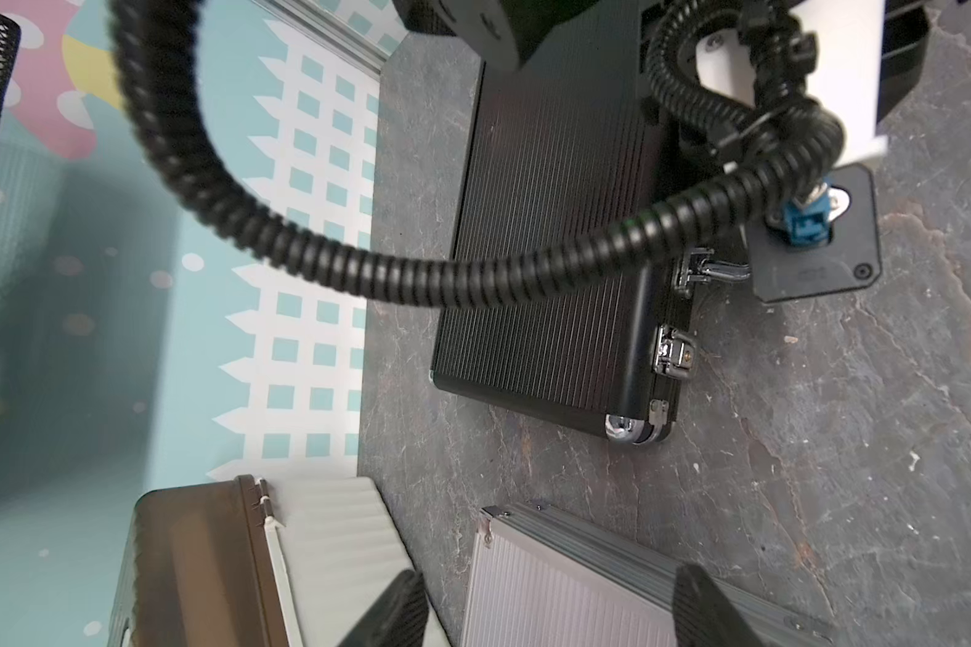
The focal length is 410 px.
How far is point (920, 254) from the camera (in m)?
0.198
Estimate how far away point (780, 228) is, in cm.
12.6
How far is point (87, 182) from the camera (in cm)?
45.4
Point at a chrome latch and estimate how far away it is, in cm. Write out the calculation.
Location: (674, 358)
Opposite edges: (672, 377), (679, 330)
Size in the image = sqrt((679 - 672)^2 + (377 - 330)^2) = 48 px
Physical size: about 2.6 cm
Distance from the camera = focal length * physical size / size in the image = 410 * 2.6 / 48 = 22.2 cm
